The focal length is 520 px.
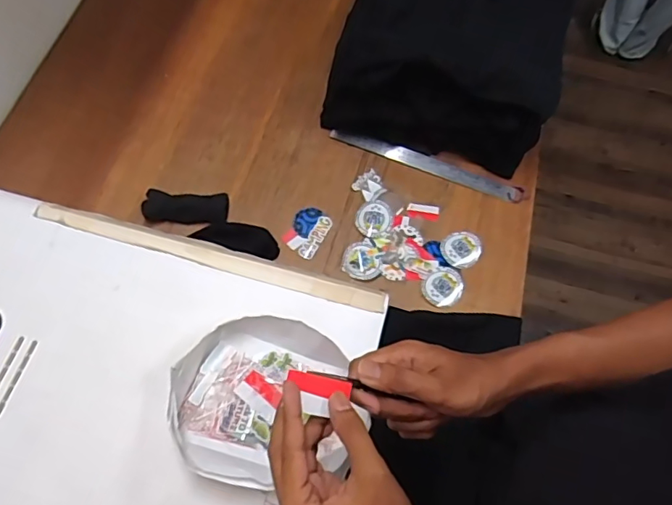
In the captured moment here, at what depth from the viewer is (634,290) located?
162.6cm

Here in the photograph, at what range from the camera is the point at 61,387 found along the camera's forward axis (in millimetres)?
559

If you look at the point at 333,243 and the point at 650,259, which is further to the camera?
the point at 650,259

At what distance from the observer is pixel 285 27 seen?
998mm

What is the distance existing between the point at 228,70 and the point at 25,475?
27.41 inches

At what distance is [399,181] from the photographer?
2.827 feet

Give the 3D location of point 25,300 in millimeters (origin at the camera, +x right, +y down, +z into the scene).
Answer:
(-341, 54, 590)

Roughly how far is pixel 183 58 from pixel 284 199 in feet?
1.172

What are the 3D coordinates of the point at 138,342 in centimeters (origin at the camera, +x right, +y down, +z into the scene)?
(-21.7, 10.0, 58.2)

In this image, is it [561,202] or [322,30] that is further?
[561,202]

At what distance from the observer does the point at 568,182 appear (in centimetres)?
178.3

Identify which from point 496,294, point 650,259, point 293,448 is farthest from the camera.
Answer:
point 650,259

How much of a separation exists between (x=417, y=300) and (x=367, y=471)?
434mm

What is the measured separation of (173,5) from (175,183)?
407 mm

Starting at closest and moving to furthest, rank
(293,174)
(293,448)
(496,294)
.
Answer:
(293,448), (496,294), (293,174)

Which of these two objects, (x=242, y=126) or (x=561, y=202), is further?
(x=561, y=202)

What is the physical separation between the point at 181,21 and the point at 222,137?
0.296 metres

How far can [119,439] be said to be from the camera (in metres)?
0.545

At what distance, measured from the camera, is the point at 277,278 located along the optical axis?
61.3 cm

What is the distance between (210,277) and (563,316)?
133.4 cm

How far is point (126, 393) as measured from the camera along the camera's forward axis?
22.08 inches

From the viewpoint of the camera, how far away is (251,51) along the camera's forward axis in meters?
0.978

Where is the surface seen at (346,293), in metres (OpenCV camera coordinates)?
(0.013, 0.049, 0.609)
